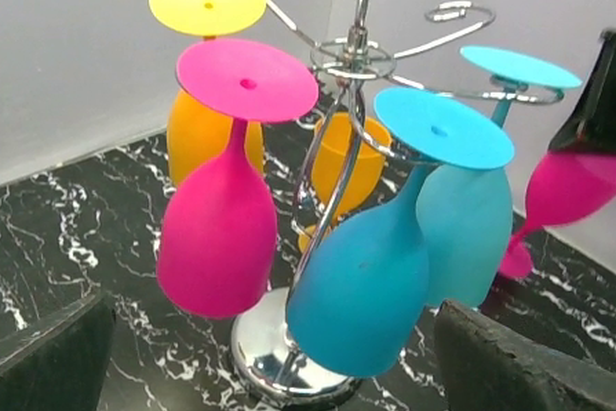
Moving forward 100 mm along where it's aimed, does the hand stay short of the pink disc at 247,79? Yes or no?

yes

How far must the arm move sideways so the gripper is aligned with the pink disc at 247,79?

left by 16 mm

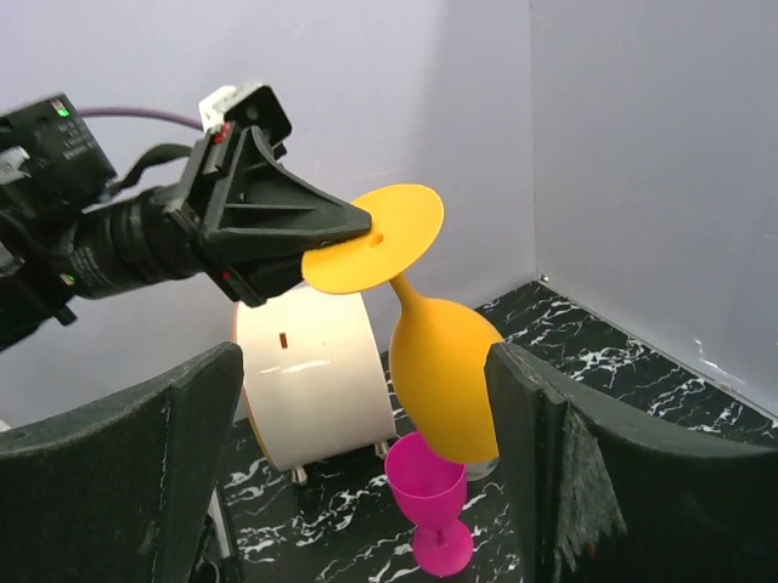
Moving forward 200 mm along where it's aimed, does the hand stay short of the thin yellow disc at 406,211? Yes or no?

no

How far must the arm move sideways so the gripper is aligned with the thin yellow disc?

right by 18 mm

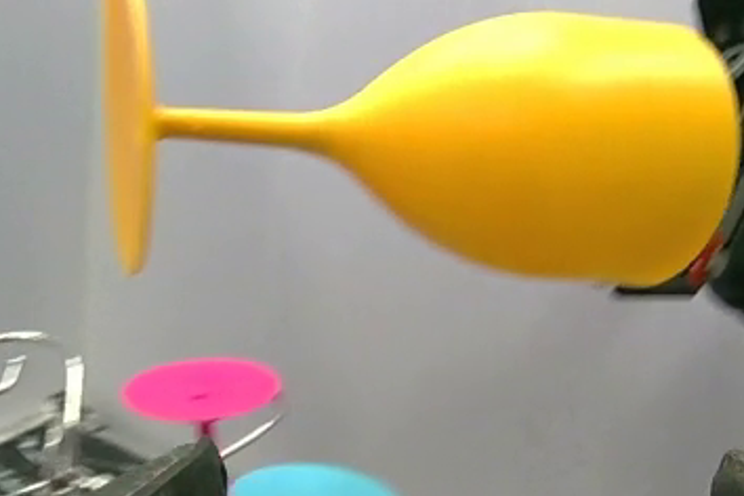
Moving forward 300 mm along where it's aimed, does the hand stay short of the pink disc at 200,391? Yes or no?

no

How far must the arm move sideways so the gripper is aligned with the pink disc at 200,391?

left by 135 mm

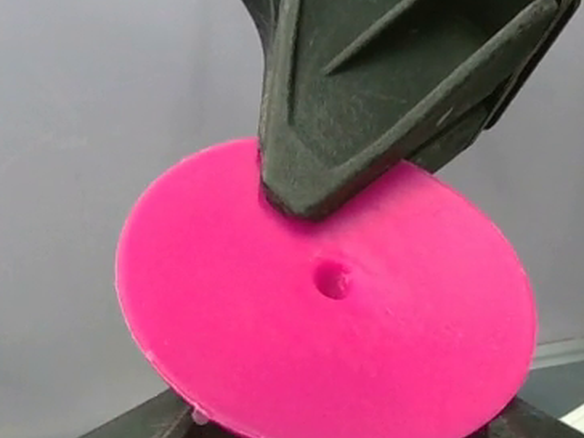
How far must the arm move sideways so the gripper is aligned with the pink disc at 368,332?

right by 5 mm

